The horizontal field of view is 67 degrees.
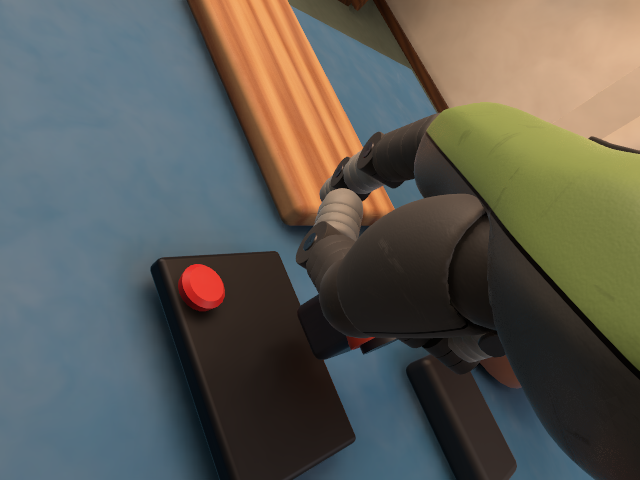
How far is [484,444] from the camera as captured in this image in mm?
405

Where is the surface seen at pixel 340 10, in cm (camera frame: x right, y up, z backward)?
(14.3, 159.8, -339.2)

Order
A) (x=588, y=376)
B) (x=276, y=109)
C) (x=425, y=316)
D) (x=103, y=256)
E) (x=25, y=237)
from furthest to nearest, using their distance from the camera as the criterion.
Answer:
(x=276, y=109)
(x=103, y=256)
(x=25, y=237)
(x=425, y=316)
(x=588, y=376)

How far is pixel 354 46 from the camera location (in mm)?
782

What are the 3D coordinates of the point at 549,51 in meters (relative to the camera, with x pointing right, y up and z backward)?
(1.581, 1.298, -3.355)

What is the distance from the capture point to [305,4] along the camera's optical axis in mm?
2961

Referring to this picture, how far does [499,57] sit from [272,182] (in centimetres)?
366.6

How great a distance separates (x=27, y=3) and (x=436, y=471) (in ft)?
1.51

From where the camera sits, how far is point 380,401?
384mm

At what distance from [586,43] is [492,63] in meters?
0.62

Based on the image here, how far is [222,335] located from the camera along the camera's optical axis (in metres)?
0.28

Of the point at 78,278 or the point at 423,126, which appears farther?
the point at 78,278

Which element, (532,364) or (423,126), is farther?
(423,126)

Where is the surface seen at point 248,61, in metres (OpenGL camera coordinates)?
(-0.067, 0.166, -0.453)

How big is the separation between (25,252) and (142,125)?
14.0cm

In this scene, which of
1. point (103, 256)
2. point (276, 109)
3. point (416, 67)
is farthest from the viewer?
point (416, 67)

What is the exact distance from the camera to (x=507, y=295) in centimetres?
7.3

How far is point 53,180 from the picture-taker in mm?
281

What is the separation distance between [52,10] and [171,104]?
10.1 centimetres

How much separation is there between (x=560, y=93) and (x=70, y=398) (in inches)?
146.12

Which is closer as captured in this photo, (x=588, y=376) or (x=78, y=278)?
(x=588, y=376)

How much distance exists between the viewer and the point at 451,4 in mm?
3784

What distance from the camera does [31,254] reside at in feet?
0.82
